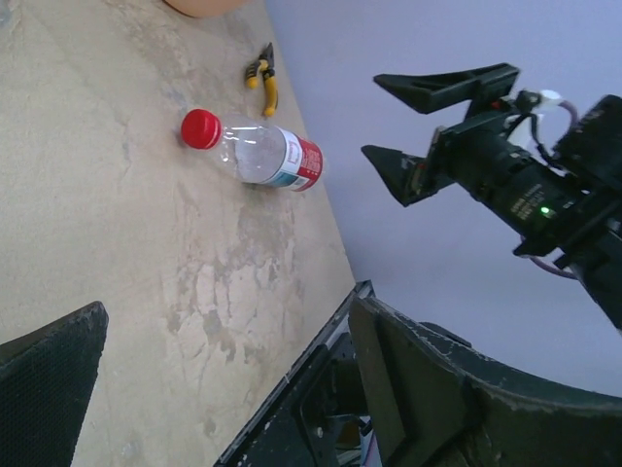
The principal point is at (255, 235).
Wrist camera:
Prompt: Estimate the offset from the camera to the label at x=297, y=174 in mm, expressed along x right, y down, z forward.
Response: (45, -65, 451)

